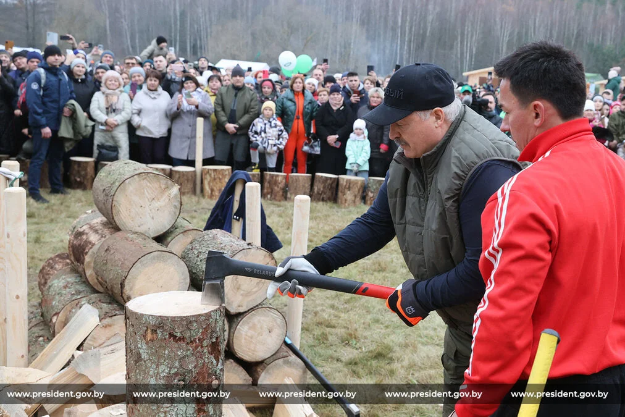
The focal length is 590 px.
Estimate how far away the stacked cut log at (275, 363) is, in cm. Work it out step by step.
Endpoints: (248, 371), (307, 370)
Real span ≈ 36.8 cm
Span in pixels = √((307 - 248)² + (371 - 370)²) = 59 px
Distance = focal length · real span / span in pixels = 590 · 36.8 / 59 = 368.0 cm
